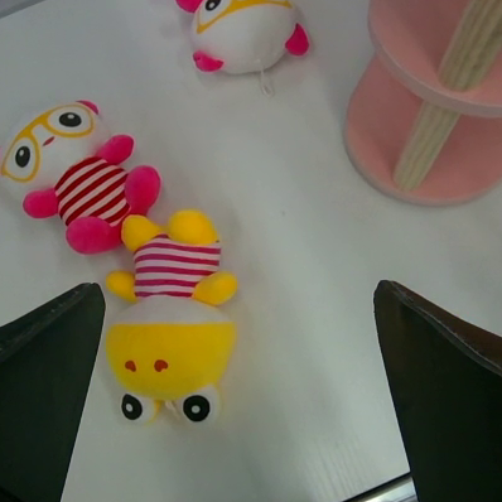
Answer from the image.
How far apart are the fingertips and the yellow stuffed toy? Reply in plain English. 27.8 cm in a straight line.
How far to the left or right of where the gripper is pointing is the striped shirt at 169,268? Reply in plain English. Just about 6.2 cm to the left.
